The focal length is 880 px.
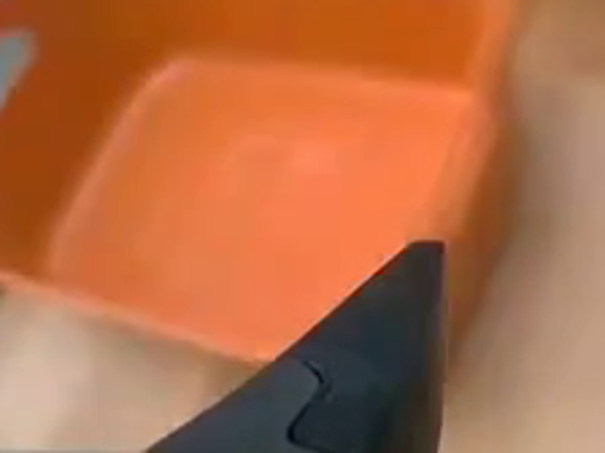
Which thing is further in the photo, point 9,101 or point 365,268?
point 9,101

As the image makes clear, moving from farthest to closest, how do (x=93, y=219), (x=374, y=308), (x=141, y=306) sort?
1. (x=93, y=219)
2. (x=141, y=306)
3. (x=374, y=308)

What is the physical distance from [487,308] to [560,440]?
4.9 centimetres

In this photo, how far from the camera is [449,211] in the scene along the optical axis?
0.232 meters

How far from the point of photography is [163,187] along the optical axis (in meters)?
0.367

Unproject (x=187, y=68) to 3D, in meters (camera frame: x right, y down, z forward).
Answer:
(-0.048, -0.068, 0.386)

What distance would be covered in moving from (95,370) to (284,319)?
0.252 feet

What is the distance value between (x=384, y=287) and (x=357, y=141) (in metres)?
0.248

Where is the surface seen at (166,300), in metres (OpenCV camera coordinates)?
(-0.049, 0.027, 0.342)

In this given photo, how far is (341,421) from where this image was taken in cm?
6.6

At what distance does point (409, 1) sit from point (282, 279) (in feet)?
0.359

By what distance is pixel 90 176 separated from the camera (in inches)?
14.99

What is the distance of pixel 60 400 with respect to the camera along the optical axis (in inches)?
13.60

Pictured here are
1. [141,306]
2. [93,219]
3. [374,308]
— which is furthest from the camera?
[93,219]

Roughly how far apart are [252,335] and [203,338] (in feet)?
0.269

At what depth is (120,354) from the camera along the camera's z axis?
1.126 feet

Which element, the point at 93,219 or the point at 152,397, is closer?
the point at 152,397

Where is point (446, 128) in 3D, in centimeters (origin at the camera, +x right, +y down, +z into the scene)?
(5.4, -3.7, 32.1)

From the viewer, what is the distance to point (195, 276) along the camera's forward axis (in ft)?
1.119

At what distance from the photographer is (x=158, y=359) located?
1.098 ft

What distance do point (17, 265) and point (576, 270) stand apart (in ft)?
0.692

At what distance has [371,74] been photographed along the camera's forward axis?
341 millimetres
